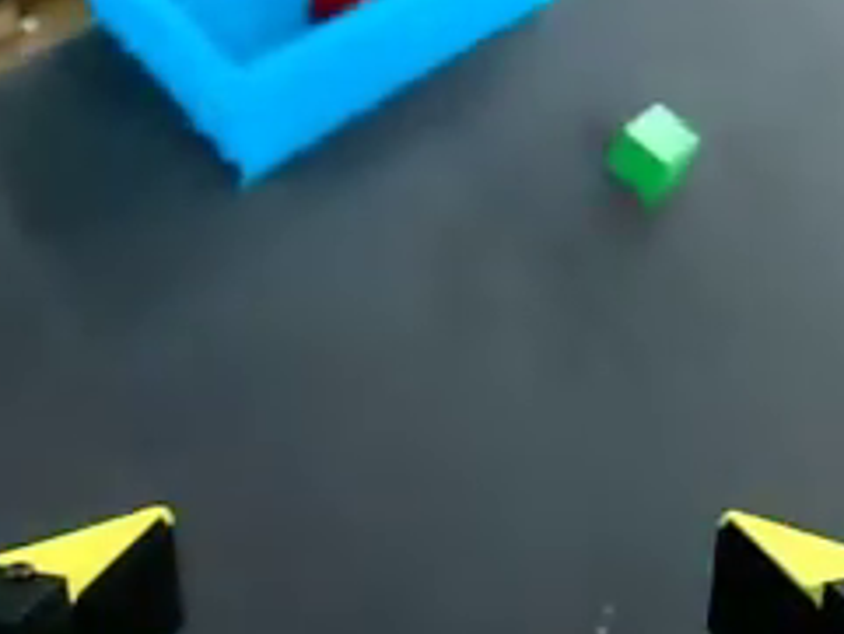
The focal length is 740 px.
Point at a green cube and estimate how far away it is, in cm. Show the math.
Location: (660, 145)
Edge pixels: (624, 182), (684, 122)
Apparent span = sqrt((684 - 624)**2 + (182 - 122)**2) = 85 px
Actual span ~ 4.2 cm
Distance = focal length * actual span / apparent span = 740 * 4.2 / 85 = 36.6 cm
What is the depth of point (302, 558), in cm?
24.5
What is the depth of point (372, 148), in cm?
34.9
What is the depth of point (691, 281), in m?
0.338
